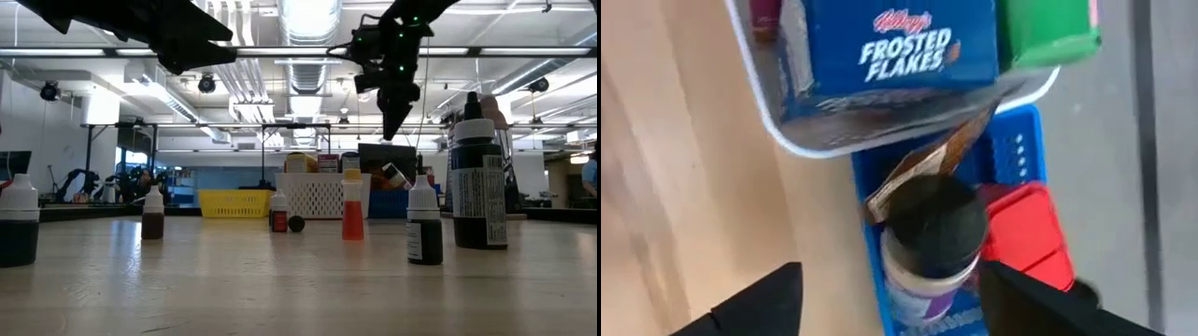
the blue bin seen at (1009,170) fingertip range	0.173m.
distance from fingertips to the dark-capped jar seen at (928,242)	0.052m.
